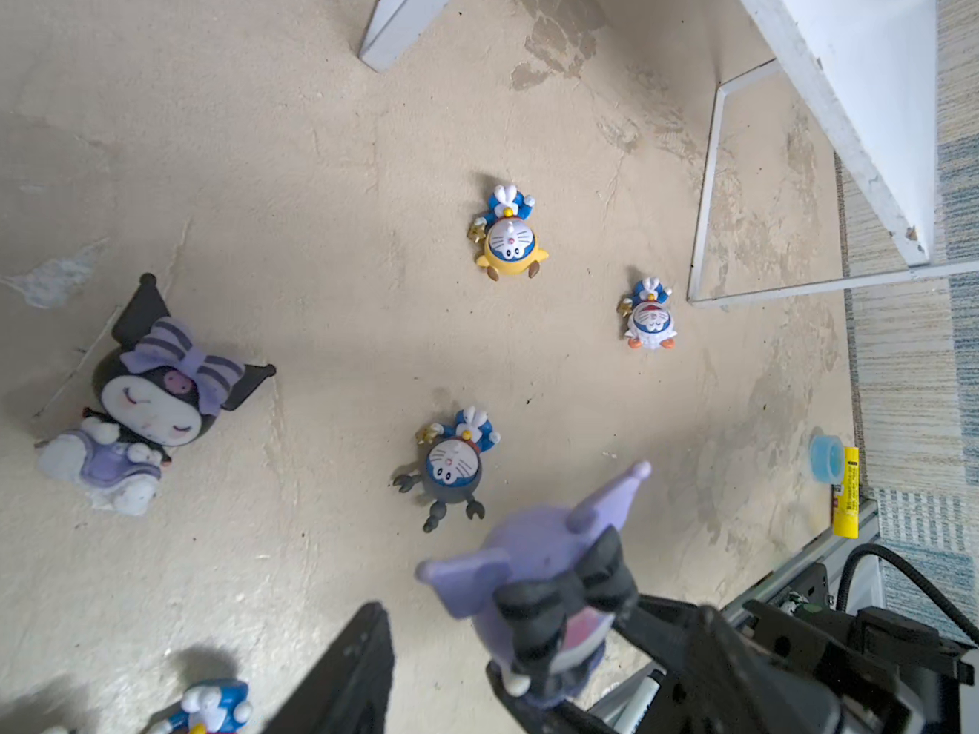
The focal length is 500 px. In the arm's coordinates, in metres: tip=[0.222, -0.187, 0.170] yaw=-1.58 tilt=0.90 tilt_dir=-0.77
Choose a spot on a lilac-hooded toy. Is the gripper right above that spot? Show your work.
Lilac-hooded toy: pixel (541, 589)
Spot straight below the gripper: (524, 628)
Offset right in the image ≈ 0.003 m
Offset up in the image ≈ 0.006 m
Image right, in the arm's axes = (cos(yaw), sin(yaw)) = (cos(-1.58), sin(-1.58)) = (-0.009, -1.000)
Image up, in the arm's axes = (-sin(yaw), cos(yaw)) = (1.000, -0.009)
Move = offset right × image right + offset up × image up = 0.003 × (-0.009, -1.000) + 0.006 × (1.000, -0.009) = (0.006, -0.003) m
Target = tip + move = (0.222, -0.187) + (0.006, -0.003) = (0.228, -0.190) m
Distance to move = √(0.006² + (-0.003)²) = 0.007 m
Lined up (within 0.02 m)? 0.007 < 0.02, so yes
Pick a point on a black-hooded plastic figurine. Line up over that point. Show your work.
Black-hooded plastic figurine: pixel (165, 388)
Spot straight below the gripper: (524, 628)
Offset right in the image ≈ -0.052 m
Offset up in the image ≈ 0.049 m
Image right, in the arm's axes = (cos(yaw), sin(yaw)) = (cos(-1.58), sin(-1.58)) = (-0.009, -1.000)
Image up, in the arm's axes = (-sin(yaw), cos(yaw)) = (1.000, -0.009)
Move = offset right × image right + offset up × image up = -0.052 × (-0.009, -1.000) + 0.049 × (1.000, -0.009) = (0.049, 0.052) m
Target = tip + move = (0.222, -0.187) + (0.049, 0.052) = (0.271, -0.135) m
Distance to move = √(0.049² + 0.052²) = 0.071 m
Already lined up (within 0.02 m)? 0.071 ≥ 0.02, so no
